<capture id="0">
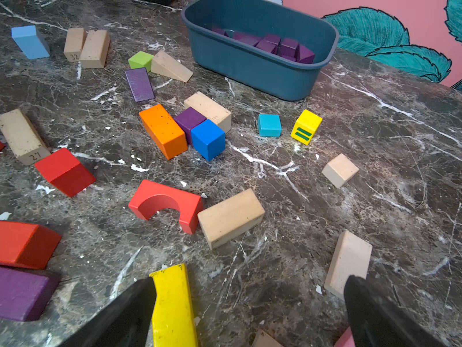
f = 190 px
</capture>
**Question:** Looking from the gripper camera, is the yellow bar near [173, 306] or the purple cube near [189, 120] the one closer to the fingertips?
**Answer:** the yellow bar

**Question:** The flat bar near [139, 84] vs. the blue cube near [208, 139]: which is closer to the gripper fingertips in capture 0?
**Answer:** the blue cube

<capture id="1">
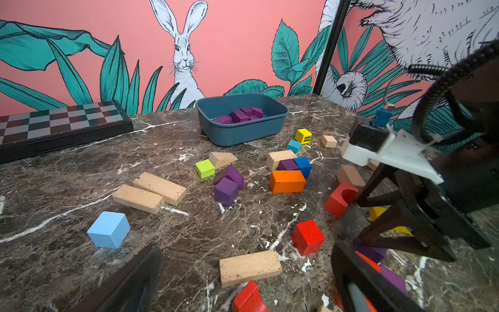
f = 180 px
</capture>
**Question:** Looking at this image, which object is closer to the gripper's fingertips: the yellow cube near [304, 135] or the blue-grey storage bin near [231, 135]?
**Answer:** the blue-grey storage bin

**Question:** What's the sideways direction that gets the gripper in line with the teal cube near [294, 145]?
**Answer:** right

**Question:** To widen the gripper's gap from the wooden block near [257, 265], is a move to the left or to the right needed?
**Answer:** left

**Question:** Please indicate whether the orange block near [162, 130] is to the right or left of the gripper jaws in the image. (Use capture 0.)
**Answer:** left

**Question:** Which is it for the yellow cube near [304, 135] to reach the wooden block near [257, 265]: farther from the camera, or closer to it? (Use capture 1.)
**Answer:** closer

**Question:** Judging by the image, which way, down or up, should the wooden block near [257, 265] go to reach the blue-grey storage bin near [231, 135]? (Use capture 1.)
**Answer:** up

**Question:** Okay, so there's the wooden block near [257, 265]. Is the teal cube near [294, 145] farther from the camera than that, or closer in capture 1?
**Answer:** farther

